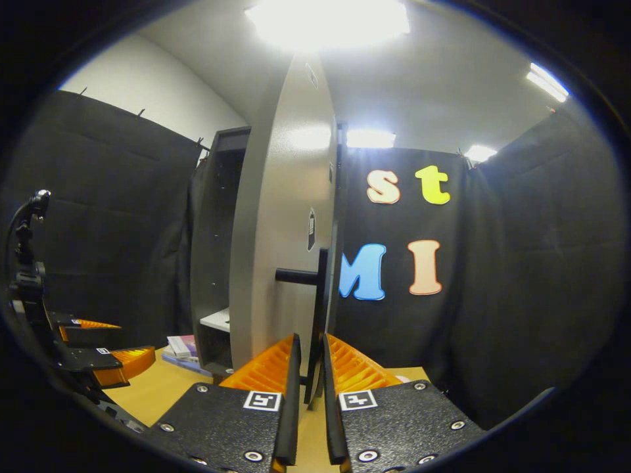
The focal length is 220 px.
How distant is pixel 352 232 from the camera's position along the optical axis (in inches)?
37.38

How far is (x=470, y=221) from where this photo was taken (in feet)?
2.674

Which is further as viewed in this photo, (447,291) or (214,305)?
(447,291)

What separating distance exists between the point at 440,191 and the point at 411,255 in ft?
1.367

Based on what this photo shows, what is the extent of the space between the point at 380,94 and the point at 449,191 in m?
1.334

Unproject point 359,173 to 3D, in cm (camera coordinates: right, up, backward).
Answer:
(22.8, 37.3, -102.9)

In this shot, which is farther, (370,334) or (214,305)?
(370,334)

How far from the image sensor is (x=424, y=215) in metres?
0.909

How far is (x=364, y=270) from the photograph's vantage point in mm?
892

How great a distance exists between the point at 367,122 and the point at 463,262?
189.2 cm

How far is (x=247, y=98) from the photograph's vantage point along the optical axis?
5.512 feet

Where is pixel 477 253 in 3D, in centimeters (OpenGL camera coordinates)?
(73.1, -8.2, -73.7)

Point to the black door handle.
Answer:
(319,309)

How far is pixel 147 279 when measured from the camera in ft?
2.168

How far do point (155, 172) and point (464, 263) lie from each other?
1.356 meters

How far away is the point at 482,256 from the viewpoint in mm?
707

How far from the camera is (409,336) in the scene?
78.1 cm

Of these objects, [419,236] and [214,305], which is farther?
[419,236]
